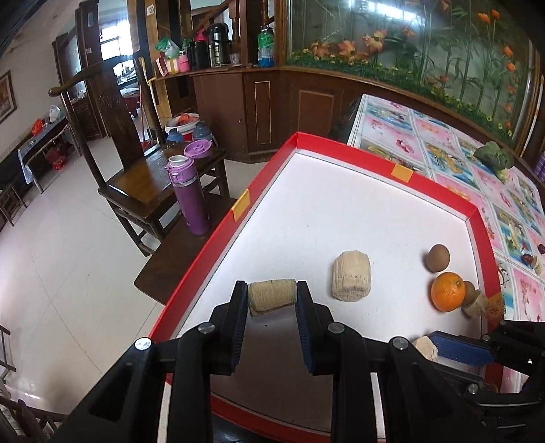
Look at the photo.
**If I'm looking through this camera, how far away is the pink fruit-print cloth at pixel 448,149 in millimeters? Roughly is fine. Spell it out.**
Three hundred sixty-six millimetres

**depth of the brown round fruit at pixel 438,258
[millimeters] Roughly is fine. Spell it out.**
One hundred thirty-six millimetres

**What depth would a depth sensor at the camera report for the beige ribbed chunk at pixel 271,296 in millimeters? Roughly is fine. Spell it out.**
One hundred four millimetres

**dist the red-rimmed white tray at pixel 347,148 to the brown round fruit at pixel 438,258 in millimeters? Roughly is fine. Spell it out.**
One hundred fifty-four millimetres

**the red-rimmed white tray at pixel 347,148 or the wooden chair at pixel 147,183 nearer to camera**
The red-rimmed white tray

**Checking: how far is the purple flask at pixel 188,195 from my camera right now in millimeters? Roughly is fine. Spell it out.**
Four hundred forty-three millimetres

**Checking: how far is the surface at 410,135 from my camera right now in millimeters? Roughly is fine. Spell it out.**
Three hundred seventy-nine millimetres

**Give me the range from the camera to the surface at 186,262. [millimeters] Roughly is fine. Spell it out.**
Four hundred eighty-eight millimetres

